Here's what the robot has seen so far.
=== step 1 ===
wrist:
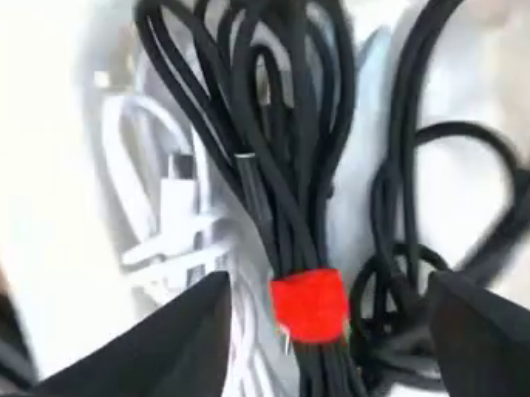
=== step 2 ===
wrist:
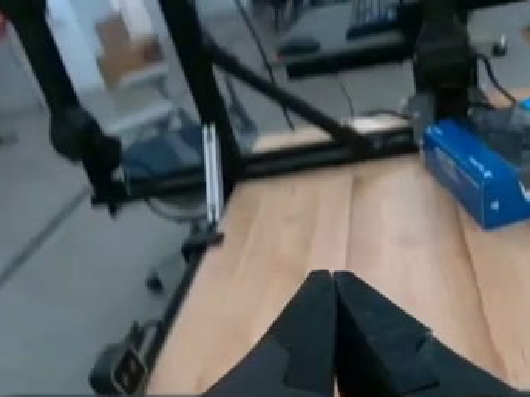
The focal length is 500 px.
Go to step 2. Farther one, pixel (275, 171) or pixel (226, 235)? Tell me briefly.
Pixel (275, 171), it's more distant.

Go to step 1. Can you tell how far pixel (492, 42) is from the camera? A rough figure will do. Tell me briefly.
The depth is 155mm.

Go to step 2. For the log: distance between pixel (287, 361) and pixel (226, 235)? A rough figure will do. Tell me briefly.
My estimate is 657mm.

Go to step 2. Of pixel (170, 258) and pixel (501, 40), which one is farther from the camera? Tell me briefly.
Farther: pixel (501, 40)

